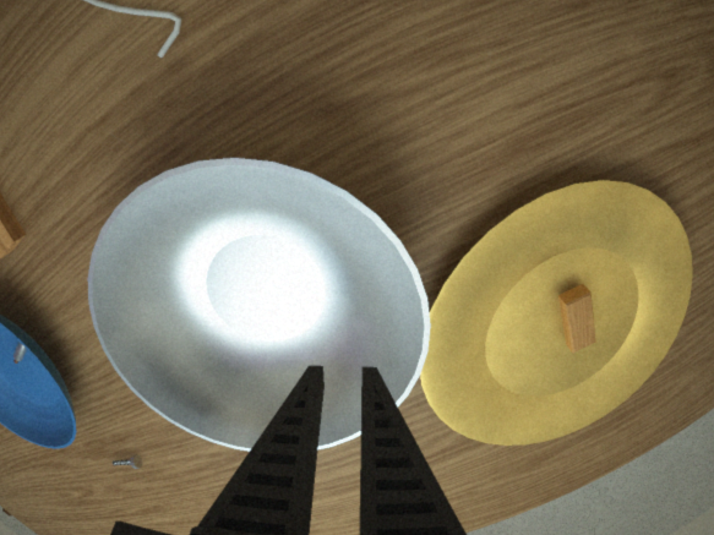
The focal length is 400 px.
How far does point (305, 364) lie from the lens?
0.258m

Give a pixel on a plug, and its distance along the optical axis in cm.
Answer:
[18,353], 25.0 cm

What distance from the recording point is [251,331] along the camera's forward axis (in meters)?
0.254

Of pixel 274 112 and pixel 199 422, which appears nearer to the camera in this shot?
pixel 274 112

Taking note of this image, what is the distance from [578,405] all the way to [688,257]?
0.155 meters

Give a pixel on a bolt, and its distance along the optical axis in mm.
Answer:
[132, 460], 317 mm

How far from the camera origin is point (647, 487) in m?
1.765

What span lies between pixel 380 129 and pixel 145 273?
15.8 centimetres

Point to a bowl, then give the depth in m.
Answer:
(254, 298), 0.242 m

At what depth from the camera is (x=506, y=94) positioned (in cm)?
19.4

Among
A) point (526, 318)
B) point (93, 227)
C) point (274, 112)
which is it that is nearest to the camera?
point (274, 112)

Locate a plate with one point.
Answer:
[517,323]

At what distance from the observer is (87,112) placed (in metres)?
0.188

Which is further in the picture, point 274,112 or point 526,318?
point 526,318

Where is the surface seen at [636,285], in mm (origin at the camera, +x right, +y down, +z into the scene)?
(210, 14, 247)

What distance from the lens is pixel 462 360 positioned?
10.28 inches

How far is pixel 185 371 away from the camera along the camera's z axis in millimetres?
241

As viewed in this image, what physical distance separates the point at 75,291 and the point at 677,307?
46.9cm

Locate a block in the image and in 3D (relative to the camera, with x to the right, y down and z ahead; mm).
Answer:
(577, 317), at (150, 34, 240)

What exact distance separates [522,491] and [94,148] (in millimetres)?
505

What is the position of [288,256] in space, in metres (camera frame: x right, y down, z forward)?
(-0.040, -0.006, 0.230)

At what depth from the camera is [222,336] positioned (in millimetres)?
253
